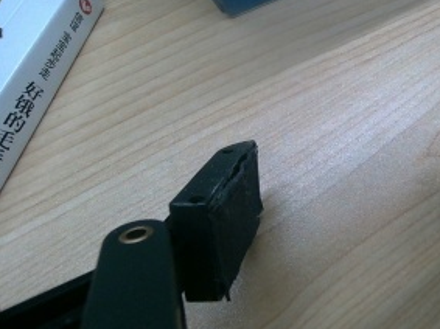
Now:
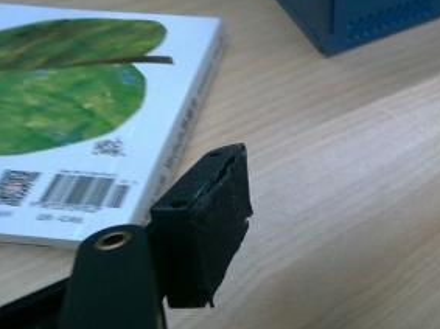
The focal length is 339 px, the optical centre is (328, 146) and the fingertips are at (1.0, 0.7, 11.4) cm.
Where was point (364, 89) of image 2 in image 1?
[275, 54]
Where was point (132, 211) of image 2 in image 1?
out of view
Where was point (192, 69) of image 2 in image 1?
[30, 42]
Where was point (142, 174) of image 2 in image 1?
out of view
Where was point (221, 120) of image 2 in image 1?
[81, 109]
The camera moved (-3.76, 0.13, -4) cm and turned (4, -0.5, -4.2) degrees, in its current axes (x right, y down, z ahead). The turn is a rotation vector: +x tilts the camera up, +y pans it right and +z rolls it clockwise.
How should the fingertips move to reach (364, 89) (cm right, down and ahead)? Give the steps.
Match in image 1: (275, 54)
Lens distortion: small
With the camera's turn undone = (275, 54) rotated by (-4, 0.5, 4.2) degrees = (285, 76)
Shift in x = 285 - 364 = -79 px
Pixels from centre = 285 - 328 = -43 px
Depth = (focal length * move right - pixels from centre * move ahead) / shift = (339 * (-3.76) - (-43) * (-4)) / (-79) = (-1274.64 - 172) / (-79) = -1446.64 / (-79) = 18.3 cm
Right of the camera = (x - centre x) * depth / focal length = (364 - 328) * 18.3 / 339 = 1.9 cm
Down from the camera = (y - centre y) * depth / focal length = (89 - 146) * 18.3 / 339 = -3.1 cm
Offset = (right, down, depth) - fingertips = (1.9, -3.1, 18.3) - (1.0, 0.7, 11.4) = (0.9, -3.8, 6.9) cm
If I closed now, would that point be between the fingertips? no
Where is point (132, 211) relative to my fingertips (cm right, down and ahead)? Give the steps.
Match in image 1: out of view, so can't triangulate
Depth by eye ~ 12.3 cm
Right of the camera = (x - centre x) * depth / focal length = (132 - 328) * 12.3 / 339 = -7.1 cm
Down from the camera = (y - centre y) * depth / focal length = (211 - 146) * 12.3 / 339 = 2.4 cm
Offset = (right, down, depth) - fingertips = (-7.1, 2.4, 12.3) - (1.0, 0.7, 11.4) = (-8.1, 1.7, 0.9) cm
If I closed now, would that point be between the fingertips? no
